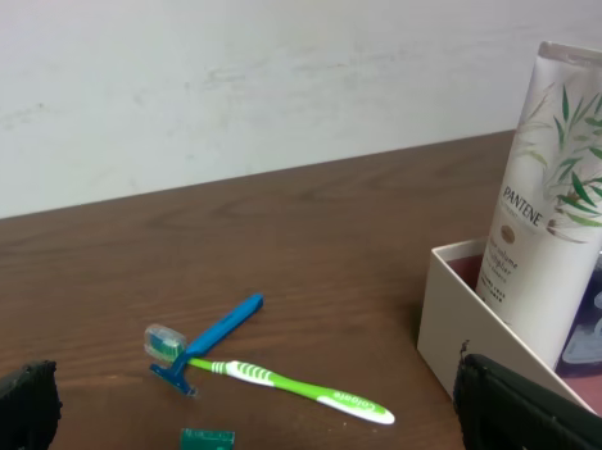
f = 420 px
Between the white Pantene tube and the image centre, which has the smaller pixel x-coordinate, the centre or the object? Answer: the centre
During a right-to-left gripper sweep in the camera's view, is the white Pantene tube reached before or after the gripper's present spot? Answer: before
